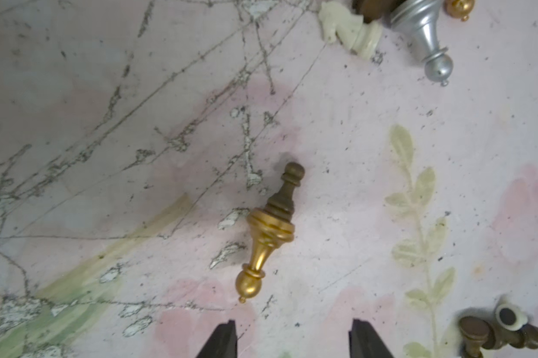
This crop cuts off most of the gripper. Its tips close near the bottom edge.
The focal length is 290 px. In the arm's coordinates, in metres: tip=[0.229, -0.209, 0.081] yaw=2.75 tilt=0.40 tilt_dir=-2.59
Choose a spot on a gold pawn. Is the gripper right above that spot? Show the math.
Gold pawn: at (271, 228)
Spot straight below the gripper: (269, 267)
Offset right in the picture ≈ 0.001 m
Offset up in the picture ≈ 0.020 m
Picture right, in the arm's axes = (cos(yaw), sin(yaw)) = (cos(2.75), sin(2.75)) = (-0.924, 0.382)
Picture up, in the arm's axes = (-sin(yaw), cos(yaw)) = (-0.382, -0.924)
Move = offset right × picture right + offset up × picture up = 0.001 × (-0.924, 0.382) + 0.020 × (-0.382, -0.924) = (-0.009, -0.018) m
Target = tip + move = (0.229, -0.209) + (-0.009, -0.018) = (0.220, -0.227) m
Distance to move = √((-0.009)² + (-0.018)²) = 0.02012 m
Lined up (within 0.02 m)? 0.02012 ≥ 0.02, so no
